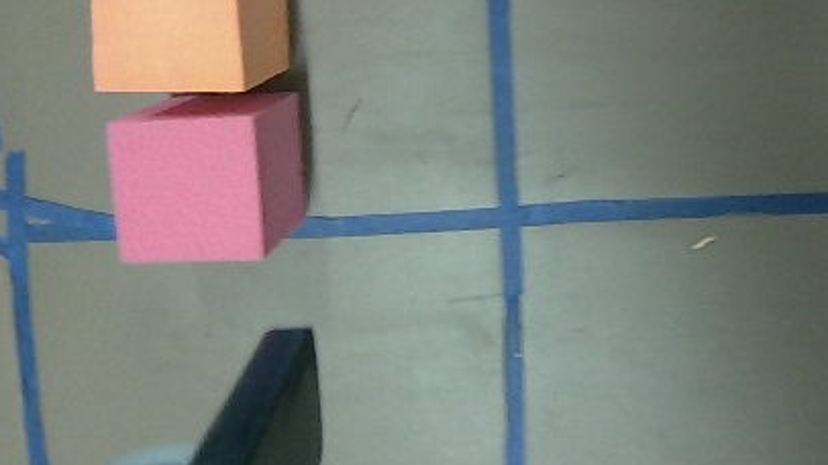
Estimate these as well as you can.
- Is the gripper going to be short of the orange block at (188, 1) even after moving 500 millimeters in the direction it points?
- no
- Tell me the horizontal and vertical moves to align the end effector with the orange block at (188, 1). Report lengths in mm.
- left by 148 millimeters, up by 36 millimeters
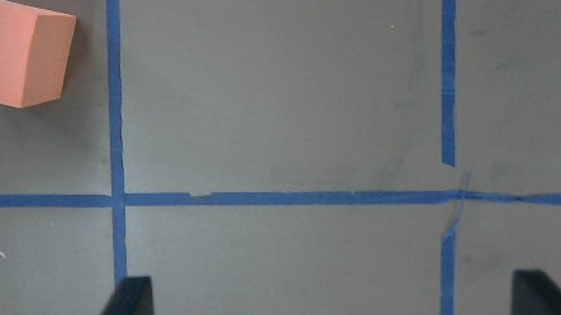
- Is the gripper going to be short of the orange block at (5, 48) even after moving 100 millimeters in the direction it points?
- yes
- Tell me the horizontal and vertical moves to align the end effector with the orange block at (5, 48). Report lengths in mm.
- left by 191 millimeters, up by 52 millimeters
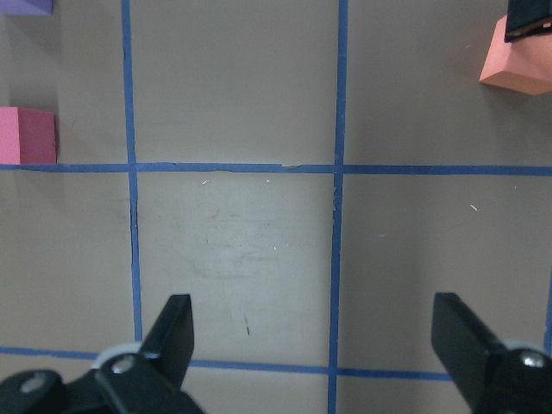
- Is the gripper going to be short of the orange block at (518, 66) even after moving 400 millimeters in the direction it points?
- no
- Tell me the horizontal and vertical moves to align the end effector with the orange block at (518, 66). Report lengths in mm.
- right by 196 millimeters, up by 119 millimeters
